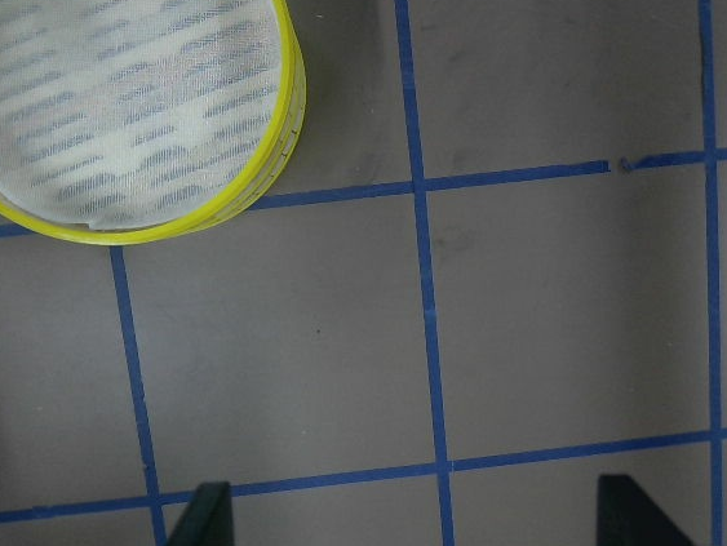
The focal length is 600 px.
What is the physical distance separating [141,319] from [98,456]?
0.122m

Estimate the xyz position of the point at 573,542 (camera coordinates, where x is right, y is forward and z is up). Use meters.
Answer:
(0.184, 0.520, -0.236)

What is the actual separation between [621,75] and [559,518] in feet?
1.224

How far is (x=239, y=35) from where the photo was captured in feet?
1.204

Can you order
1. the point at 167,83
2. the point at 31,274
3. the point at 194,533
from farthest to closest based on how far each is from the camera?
the point at 31,274
the point at 167,83
the point at 194,533

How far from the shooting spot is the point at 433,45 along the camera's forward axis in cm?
45.7

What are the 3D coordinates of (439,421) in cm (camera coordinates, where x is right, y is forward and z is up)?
(6.4, 50.1, -12.4)

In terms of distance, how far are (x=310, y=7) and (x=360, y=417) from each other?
32.8cm

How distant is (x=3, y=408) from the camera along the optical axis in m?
0.488

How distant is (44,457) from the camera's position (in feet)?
1.625

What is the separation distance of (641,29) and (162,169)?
0.375 meters

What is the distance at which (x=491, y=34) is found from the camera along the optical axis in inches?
17.97

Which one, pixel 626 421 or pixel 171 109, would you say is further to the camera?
pixel 626 421

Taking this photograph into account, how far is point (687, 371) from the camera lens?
1.643 feet

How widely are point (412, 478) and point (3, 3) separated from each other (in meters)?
0.451

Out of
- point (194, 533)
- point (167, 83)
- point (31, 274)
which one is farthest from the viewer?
point (31, 274)

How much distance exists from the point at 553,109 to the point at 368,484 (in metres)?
0.343

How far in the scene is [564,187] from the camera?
47.6 cm

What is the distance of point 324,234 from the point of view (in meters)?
0.475

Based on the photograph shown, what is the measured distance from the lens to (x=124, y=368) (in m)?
0.486

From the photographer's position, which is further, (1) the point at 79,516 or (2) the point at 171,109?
(1) the point at 79,516

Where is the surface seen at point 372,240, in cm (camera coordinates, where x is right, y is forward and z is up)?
(0.7, 47.7, 2.6)

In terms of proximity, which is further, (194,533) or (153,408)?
(153,408)
